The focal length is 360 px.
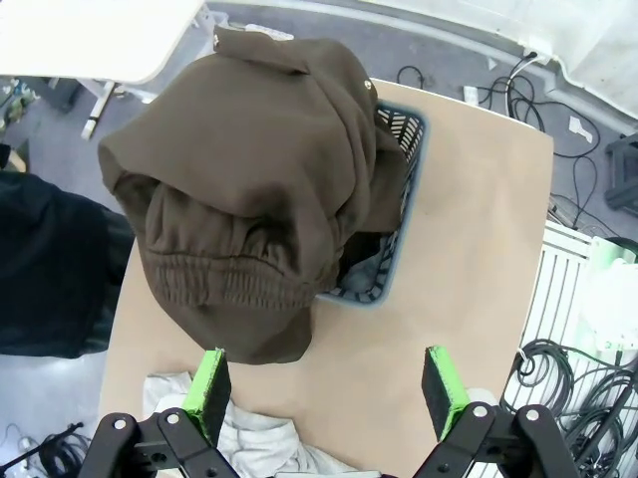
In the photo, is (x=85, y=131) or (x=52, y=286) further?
(x=85, y=131)

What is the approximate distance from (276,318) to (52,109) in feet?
7.516

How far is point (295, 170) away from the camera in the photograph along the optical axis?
0.248 meters

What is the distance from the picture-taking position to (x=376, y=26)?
59.43 inches

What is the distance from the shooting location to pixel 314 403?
1.507 ft

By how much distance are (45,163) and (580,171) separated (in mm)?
2792

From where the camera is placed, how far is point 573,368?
541 millimetres

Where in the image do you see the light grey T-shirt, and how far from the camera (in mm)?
(244, 438), 441 mm

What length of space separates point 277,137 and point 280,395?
359 millimetres

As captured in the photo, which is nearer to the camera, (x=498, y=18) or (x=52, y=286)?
(x=52, y=286)

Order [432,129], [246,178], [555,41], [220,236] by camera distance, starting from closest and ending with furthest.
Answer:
[246,178] → [220,236] → [432,129] → [555,41]

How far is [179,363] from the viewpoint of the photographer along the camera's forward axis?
489 millimetres

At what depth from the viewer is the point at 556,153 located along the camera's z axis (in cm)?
130.8

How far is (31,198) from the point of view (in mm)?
467

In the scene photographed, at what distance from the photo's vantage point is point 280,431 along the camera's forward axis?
0.433 metres

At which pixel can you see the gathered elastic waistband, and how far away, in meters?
[224,280], 0.295 meters

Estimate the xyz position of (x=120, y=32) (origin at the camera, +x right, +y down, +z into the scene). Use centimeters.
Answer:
(-43.6, -45.9, 61.3)

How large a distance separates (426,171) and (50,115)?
2.293m

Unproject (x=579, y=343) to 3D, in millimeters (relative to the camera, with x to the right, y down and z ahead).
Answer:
(500, 196, 542)
